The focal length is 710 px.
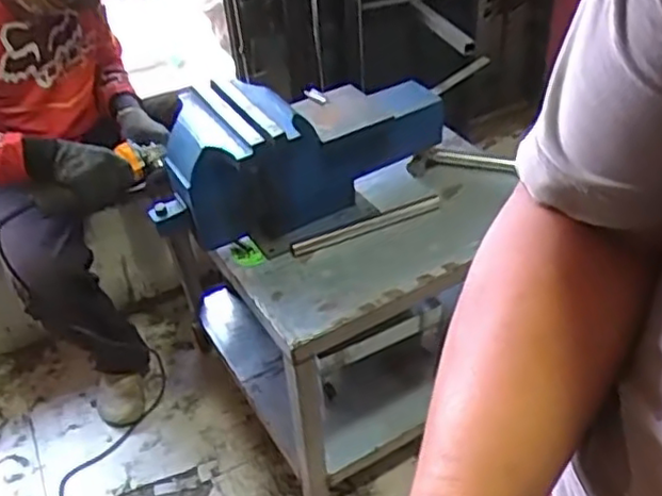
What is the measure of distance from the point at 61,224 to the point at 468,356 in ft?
3.743

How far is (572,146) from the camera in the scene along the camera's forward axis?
0.356 metres

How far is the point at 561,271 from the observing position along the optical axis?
371 mm

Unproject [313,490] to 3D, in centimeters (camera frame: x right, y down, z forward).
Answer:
(-3.4, 48.1, 140.5)

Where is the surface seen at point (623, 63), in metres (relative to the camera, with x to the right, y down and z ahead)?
(0.125, -0.079, 0.304)

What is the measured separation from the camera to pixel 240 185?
1.150 metres

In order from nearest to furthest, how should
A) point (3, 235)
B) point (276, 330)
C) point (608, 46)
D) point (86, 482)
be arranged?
point (608, 46), point (276, 330), point (3, 235), point (86, 482)

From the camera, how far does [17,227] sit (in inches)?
49.61

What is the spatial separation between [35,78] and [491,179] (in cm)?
93.9

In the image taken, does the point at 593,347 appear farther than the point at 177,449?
No

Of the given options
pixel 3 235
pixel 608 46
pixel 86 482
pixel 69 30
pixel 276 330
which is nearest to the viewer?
pixel 608 46

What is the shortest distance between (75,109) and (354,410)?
874 mm

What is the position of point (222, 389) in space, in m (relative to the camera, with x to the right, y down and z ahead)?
(-0.275, 0.358, 1.794)

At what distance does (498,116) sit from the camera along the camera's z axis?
2035 millimetres

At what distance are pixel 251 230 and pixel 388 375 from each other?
0.480 m

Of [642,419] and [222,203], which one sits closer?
[642,419]

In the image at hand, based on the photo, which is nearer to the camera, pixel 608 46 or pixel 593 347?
pixel 608 46

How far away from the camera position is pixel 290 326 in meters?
1.132

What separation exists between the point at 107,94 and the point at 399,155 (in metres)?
0.691

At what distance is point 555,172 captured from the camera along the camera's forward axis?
374mm

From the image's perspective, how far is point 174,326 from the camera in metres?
1.920

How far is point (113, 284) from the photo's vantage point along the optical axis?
6.089ft

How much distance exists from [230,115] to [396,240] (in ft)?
1.202
